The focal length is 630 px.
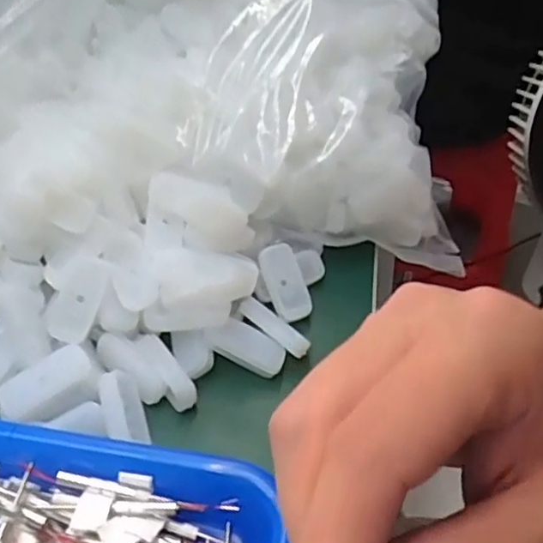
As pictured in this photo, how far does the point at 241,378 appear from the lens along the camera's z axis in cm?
31.7

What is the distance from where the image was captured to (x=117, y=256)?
318mm

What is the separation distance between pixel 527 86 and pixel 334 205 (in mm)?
314

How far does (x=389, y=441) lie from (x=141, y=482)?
0.159 meters

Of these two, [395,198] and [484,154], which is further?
[484,154]

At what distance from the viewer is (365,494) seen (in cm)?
12.7

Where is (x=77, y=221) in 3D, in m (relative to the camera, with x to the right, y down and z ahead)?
(-0.097, -0.025, 0.316)

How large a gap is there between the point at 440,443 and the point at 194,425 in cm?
19.4

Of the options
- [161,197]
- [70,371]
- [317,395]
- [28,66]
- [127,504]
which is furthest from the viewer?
[28,66]

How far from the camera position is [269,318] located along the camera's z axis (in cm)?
33.1

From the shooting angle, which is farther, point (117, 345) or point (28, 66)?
point (28, 66)

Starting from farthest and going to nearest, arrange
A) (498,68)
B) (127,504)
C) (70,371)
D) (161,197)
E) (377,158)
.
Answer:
(498,68) → (377,158) → (161,197) → (70,371) → (127,504)

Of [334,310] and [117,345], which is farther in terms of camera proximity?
[334,310]

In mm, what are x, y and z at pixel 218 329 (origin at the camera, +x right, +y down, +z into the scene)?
(-26, 29, 309)

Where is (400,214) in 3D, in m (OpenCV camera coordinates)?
(0.077, -0.034, 0.371)

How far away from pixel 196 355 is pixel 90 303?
0.057 meters

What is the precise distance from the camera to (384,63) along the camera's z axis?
398mm

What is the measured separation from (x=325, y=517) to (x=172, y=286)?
194mm

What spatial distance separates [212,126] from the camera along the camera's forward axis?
0.352m

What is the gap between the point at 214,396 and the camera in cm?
31.2

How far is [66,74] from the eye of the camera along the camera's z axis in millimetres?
433

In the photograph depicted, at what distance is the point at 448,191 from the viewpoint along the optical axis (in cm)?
140.0

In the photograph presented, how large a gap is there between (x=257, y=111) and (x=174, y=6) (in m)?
0.158
